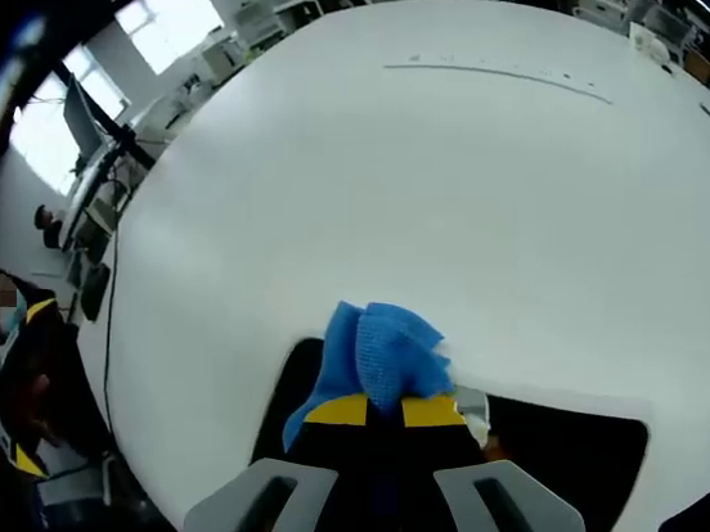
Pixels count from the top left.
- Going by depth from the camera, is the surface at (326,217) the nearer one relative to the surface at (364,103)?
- yes
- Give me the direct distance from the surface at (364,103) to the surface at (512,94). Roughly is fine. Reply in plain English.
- The distance of the surface at (364,103) from the surface at (512,94) is about 156 millimeters.
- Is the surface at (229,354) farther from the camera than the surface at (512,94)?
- no
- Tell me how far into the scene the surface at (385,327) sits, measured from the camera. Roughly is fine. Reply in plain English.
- Seen from the camera, the surface at (385,327) lies at a depth of 104 millimeters.
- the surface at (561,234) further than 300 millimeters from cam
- no
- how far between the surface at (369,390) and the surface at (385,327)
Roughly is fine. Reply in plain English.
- Straight-line distance, the surface at (369,390) to the surface at (385,327): 26 millimeters.
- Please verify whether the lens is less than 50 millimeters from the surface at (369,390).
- no
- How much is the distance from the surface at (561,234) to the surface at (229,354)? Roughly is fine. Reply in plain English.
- Between the surface at (561,234) and the surface at (229,354), the distance is 238 millimeters.
